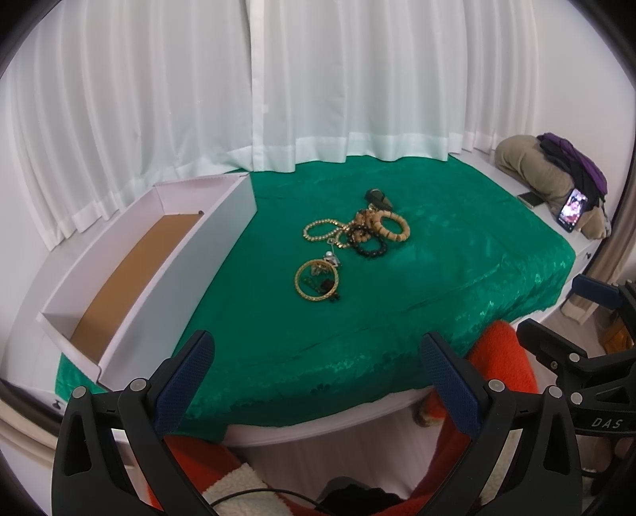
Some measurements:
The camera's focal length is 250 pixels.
Input: Of the shiny green patterned cloth at [437, 278] and the spot at [322, 192], which one is farther from the camera? Reply in plain English.
Output: That would be the spot at [322, 192].
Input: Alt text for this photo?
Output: Robot grippers facing jewelry on a draped table
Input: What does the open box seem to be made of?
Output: The open box seems to be made of cardboard.
Input: Looking at this photo, what's the depth of the spot at [400, 174]? Reply in plain English.
Output: Looks like 0.674 metres.
Input: How far from the camera would you say the spot at [401, 320] is? Reply in plain English.
Output: I'd say 0.316 metres.
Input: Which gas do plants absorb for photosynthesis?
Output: Carbon dioxide
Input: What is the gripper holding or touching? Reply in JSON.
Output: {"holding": null, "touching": null}
Input: Distance from camera to the spot at [131, 274]: does it exceed 0.24 metres? (yes/no)
Output: yes
